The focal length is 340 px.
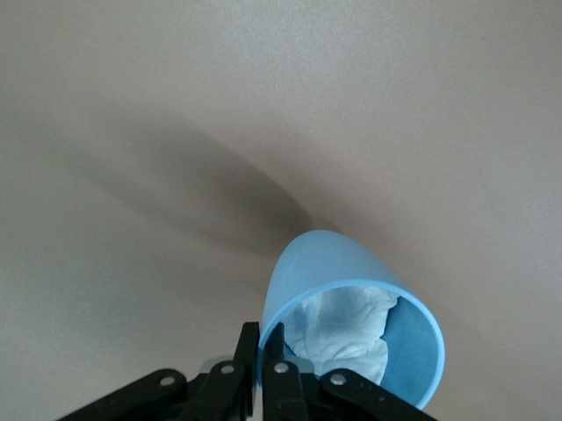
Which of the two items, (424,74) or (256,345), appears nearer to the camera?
(256,345)

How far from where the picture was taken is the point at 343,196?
9.93 inches

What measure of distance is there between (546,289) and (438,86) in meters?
0.192

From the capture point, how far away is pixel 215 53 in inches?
8.69

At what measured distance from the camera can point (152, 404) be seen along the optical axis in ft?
0.328

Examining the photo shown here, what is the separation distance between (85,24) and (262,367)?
0.232 metres

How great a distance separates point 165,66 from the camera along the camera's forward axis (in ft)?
0.733

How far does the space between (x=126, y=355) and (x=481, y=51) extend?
1.212 ft

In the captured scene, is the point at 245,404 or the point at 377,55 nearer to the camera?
the point at 245,404

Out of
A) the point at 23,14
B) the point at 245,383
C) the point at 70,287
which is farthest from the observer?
the point at 70,287

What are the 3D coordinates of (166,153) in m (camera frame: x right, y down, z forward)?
(-0.084, -0.043, 0.244)

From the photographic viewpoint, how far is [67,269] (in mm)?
278

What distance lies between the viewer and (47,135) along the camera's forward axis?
24.0 centimetres

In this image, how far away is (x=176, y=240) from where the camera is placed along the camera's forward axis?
10.53 inches

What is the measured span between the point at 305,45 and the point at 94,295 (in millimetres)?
258

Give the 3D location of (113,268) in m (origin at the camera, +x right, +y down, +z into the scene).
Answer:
(-0.139, 0.045, 0.277)

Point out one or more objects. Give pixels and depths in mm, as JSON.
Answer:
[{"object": "matte blue cup", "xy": [335, 261], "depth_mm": 154}]

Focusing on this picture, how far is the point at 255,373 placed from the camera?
5.26 inches
